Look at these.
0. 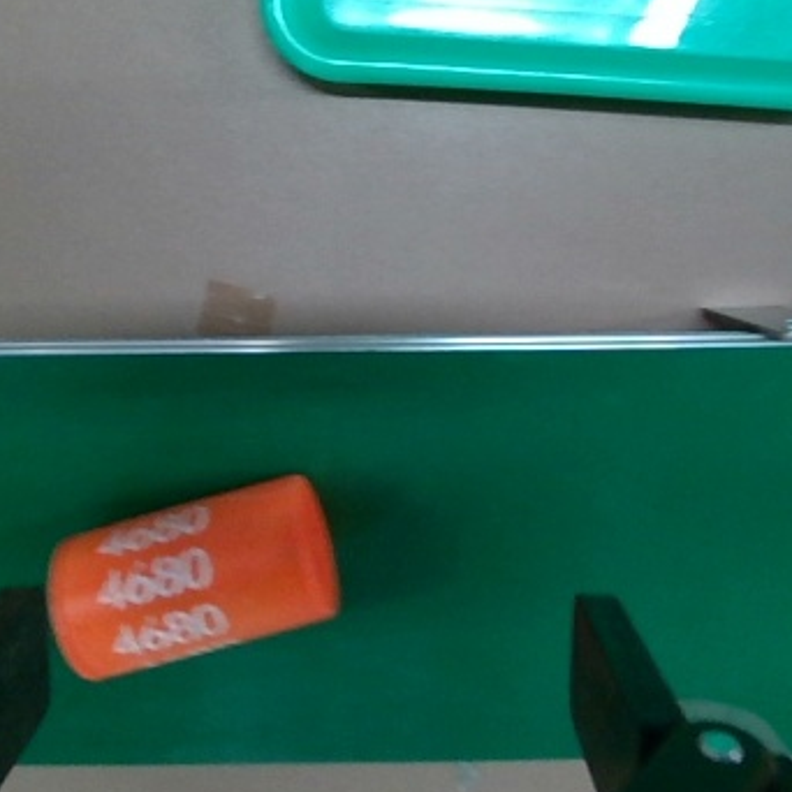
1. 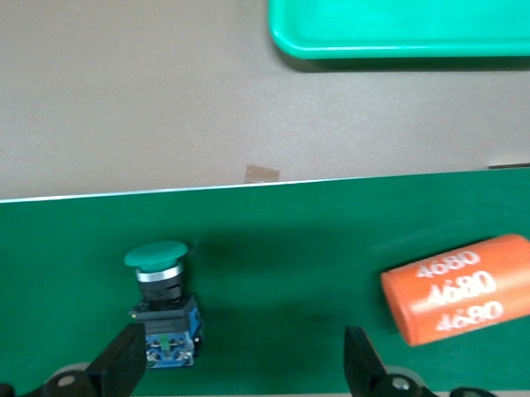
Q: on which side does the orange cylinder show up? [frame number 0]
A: left
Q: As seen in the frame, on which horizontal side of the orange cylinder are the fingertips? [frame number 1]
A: left
